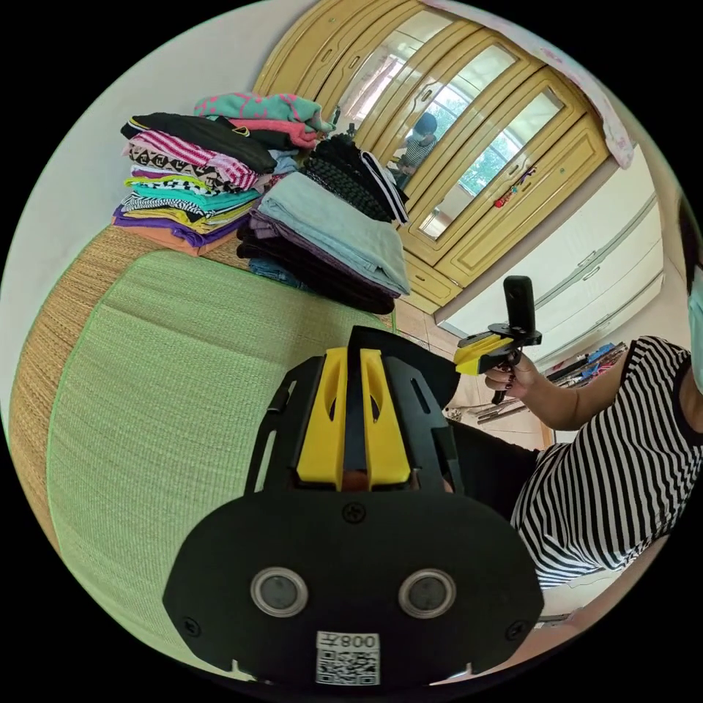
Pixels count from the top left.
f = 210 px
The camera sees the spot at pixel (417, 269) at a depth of 143.2 centimeters.
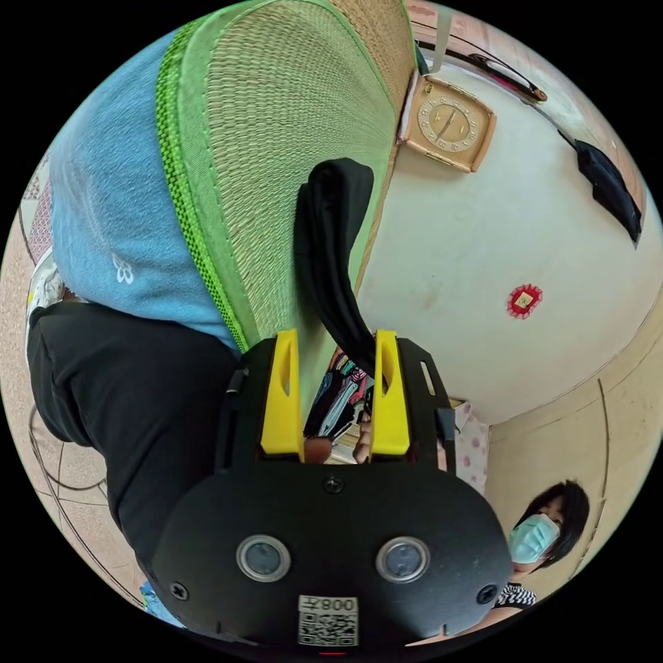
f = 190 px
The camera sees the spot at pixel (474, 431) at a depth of 176.1 centimeters.
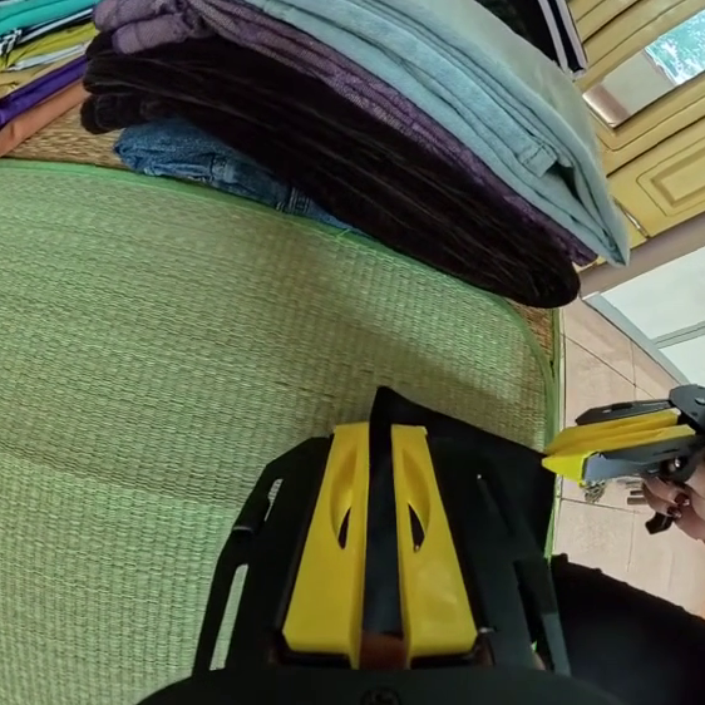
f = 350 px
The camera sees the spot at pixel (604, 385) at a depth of 136.3 centimeters.
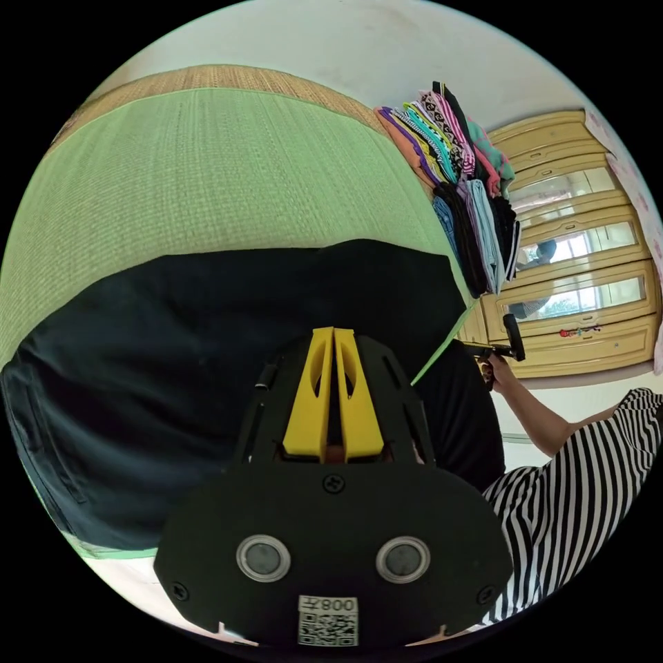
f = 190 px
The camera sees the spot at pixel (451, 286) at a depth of 46.4 centimeters.
